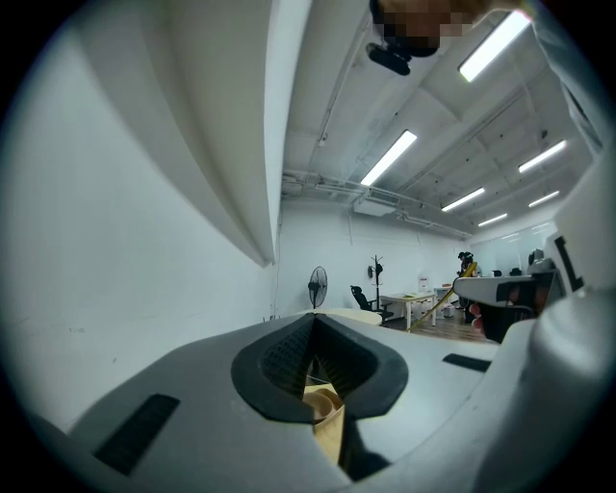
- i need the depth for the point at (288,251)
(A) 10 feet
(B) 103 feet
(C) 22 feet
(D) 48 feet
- A
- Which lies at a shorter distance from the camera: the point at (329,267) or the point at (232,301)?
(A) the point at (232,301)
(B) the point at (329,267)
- A
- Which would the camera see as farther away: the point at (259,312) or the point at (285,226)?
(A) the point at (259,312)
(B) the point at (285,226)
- B
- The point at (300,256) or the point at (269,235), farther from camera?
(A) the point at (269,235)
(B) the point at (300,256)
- B
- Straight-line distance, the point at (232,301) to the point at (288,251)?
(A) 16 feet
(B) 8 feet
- B
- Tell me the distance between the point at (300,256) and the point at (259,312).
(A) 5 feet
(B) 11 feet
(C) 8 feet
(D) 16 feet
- A
